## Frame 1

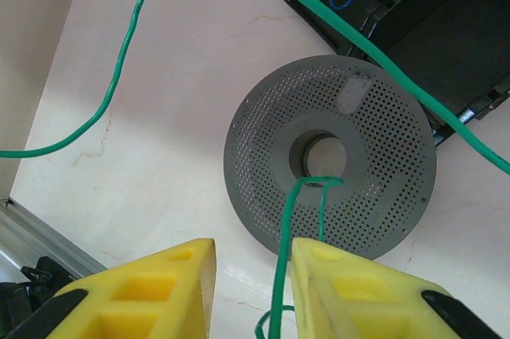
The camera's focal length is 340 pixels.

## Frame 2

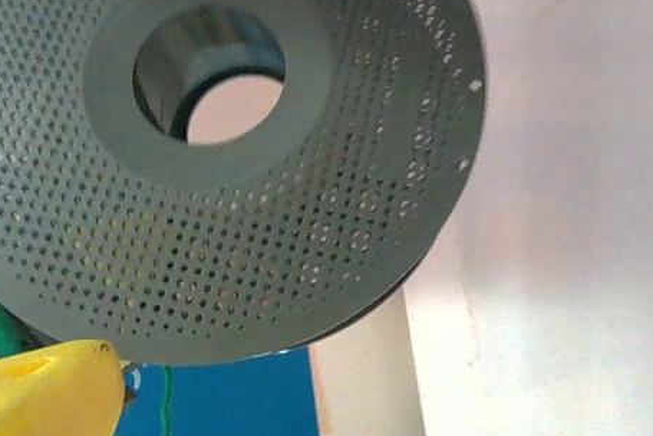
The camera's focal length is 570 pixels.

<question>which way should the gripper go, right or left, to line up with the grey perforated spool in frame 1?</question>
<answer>right</answer>
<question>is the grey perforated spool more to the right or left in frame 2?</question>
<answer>left</answer>
